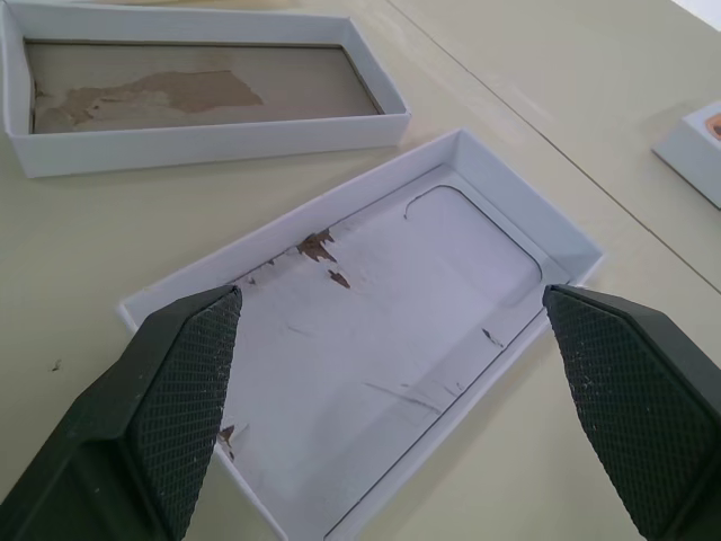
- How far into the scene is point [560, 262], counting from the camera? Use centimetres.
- 22.6 cm
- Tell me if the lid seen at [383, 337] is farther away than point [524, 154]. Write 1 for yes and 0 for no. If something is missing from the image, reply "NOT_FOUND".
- 0
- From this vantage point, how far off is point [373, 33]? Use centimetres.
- 32.4 cm
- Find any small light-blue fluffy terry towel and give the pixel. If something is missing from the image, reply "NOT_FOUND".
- NOT_FOUND
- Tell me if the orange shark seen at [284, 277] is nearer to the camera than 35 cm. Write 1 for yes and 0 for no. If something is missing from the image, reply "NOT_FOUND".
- NOT_FOUND
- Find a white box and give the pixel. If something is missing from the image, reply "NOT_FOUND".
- [203, 102]
